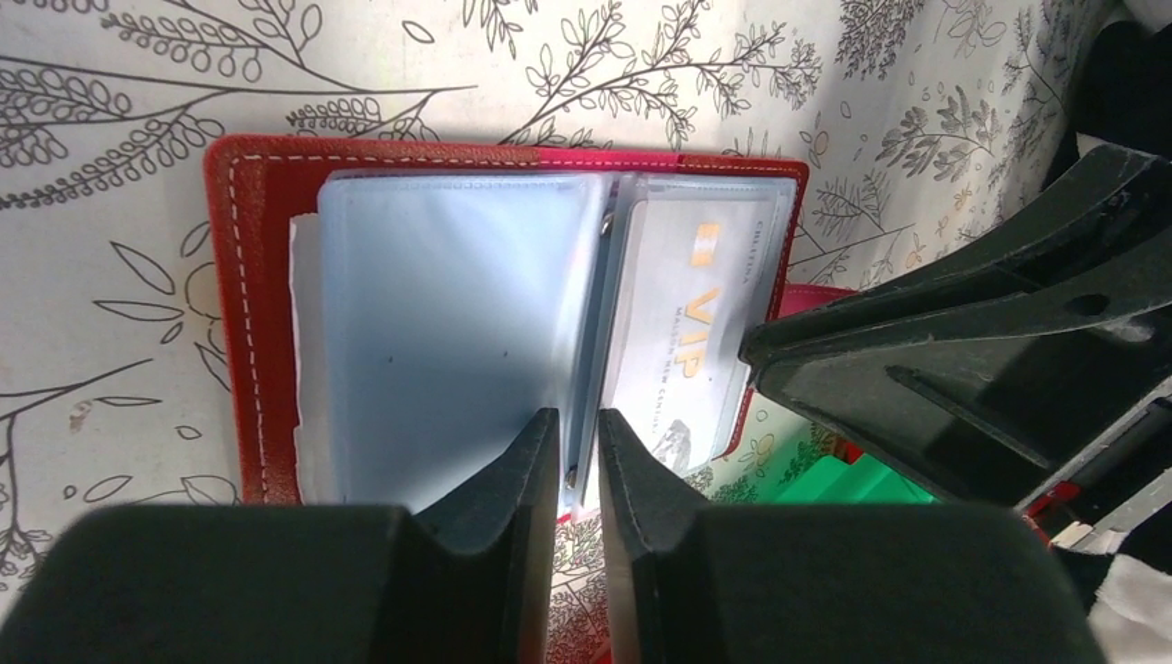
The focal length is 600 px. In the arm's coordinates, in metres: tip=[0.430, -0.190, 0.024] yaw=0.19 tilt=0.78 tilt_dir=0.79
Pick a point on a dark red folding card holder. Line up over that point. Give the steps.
Dark red folding card holder: at (266, 172)
Where the gripper would land: (572, 407)
Offset right in the picture ≈ -0.058 m
Offset up in the picture ≈ 0.065 m
Picture right, in the arm's axes = (cos(yaw), sin(yaw)) = (cos(0.19), sin(0.19)) = (0.982, 0.189)
Picture up, in the arm's axes = (-sin(yaw), cos(yaw)) = (-0.189, 0.982)
Move = offset right × picture right + offset up × picture up = -0.058 × (0.982, 0.189) + 0.065 × (-0.189, 0.982) = (-0.069, 0.053) m
Target = tip + move = (0.430, -0.190) + (-0.069, 0.053) = (0.361, -0.137) m
Length of the move = √((-0.069)² + 0.053²) = 0.087 m
Lined up to begin with (within 0.02 m)? 0.087 ≥ 0.02, so no
